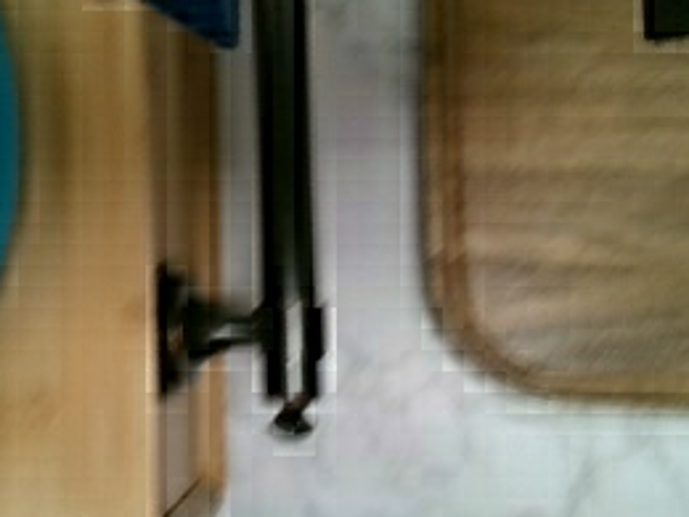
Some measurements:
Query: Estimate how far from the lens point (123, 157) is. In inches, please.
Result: 10.0 inches.
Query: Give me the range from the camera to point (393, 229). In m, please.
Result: 0.379 metres.
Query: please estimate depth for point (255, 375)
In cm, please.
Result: 37.8 centimetres.
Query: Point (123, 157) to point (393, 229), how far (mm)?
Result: 157 millimetres.
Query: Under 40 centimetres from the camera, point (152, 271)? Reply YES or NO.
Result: YES.
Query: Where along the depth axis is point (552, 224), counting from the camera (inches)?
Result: 14.3 inches.
